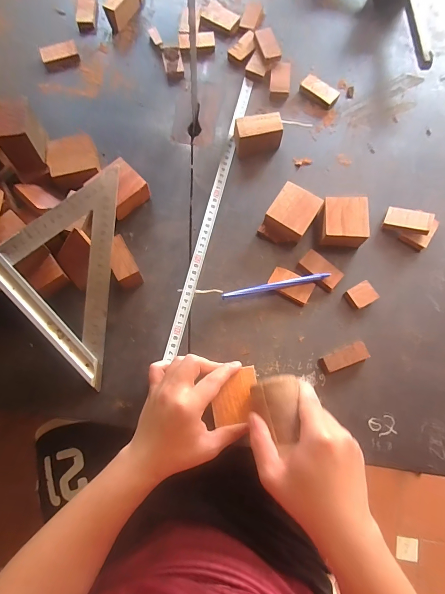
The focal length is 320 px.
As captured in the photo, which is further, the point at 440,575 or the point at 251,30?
the point at 440,575

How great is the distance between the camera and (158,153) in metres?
0.485

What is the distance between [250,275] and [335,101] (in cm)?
30.3

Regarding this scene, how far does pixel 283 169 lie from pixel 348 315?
226 millimetres

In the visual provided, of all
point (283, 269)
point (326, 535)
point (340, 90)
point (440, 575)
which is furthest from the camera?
point (440, 575)

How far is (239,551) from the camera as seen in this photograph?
37.2 cm

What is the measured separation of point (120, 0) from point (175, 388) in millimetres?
590

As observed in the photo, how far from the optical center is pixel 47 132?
1.508 feet

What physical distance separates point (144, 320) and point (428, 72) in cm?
56.4

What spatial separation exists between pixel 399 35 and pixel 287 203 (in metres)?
0.376

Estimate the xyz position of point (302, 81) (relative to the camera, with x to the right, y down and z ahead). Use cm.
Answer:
(11.5, -31.0, 53.3)

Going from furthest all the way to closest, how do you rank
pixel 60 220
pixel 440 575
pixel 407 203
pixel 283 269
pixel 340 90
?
pixel 440 575
pixel 340 90
pixel 407 203
pixel 283 269
pixel 60 220

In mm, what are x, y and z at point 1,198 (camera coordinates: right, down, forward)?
(-257, -110, 375)

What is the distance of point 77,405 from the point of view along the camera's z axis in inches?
14.05

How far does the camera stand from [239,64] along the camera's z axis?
1.780ft

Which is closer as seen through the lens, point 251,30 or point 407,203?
point 407,203

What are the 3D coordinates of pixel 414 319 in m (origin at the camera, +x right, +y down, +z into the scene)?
(0.239, 0.033, 0.416)

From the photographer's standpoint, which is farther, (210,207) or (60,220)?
(210,207)

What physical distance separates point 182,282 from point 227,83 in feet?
1.063

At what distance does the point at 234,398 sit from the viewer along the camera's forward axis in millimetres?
345

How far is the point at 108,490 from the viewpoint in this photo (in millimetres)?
296

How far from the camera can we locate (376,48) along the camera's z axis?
57.3 centimetres

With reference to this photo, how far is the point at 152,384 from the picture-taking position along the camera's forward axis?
346 mm
